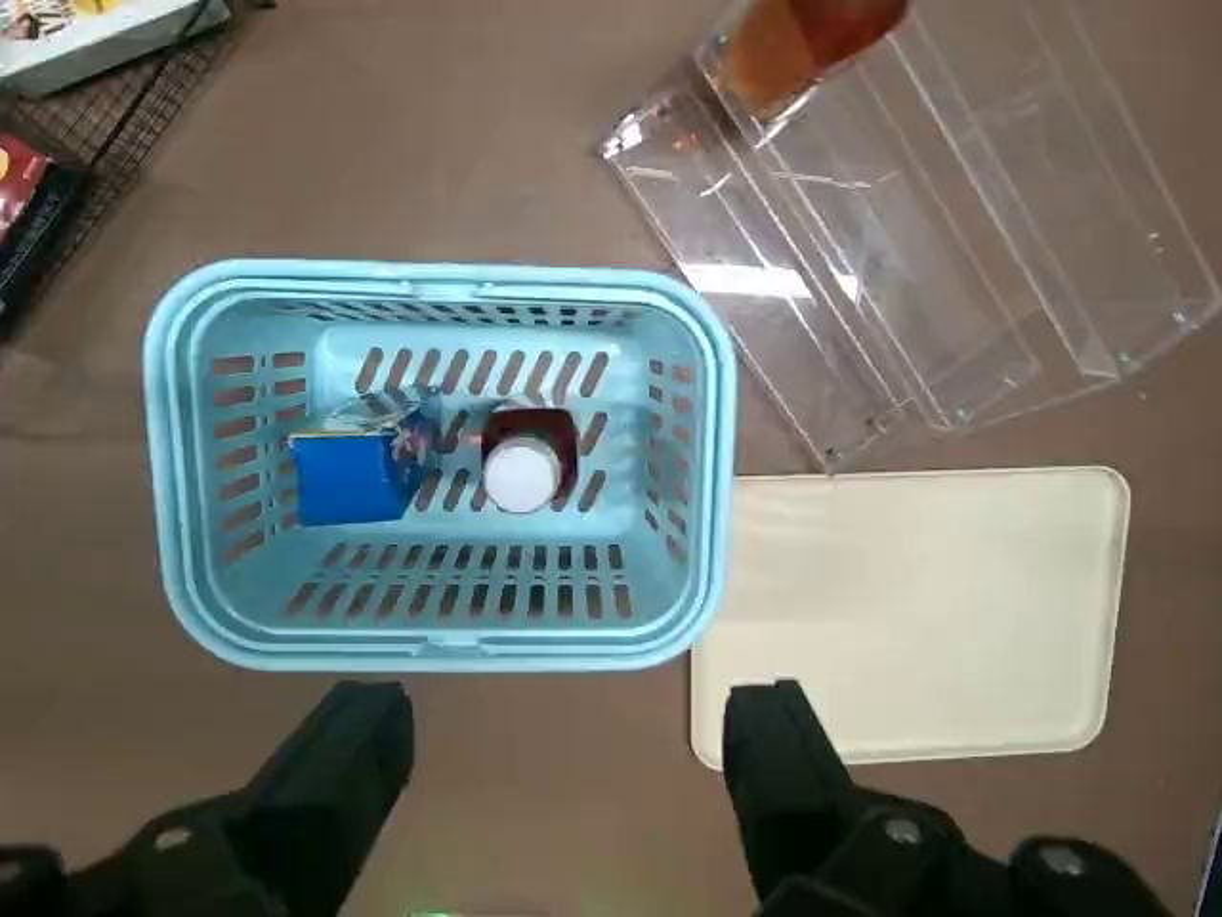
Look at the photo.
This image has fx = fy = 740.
width of the basket at [600, 581]? No need to be exact. -> roughly 318 mm
how far away is the basket at [600, 581] from the camera in this shot
No need to be exact. -> roughly 521 mm
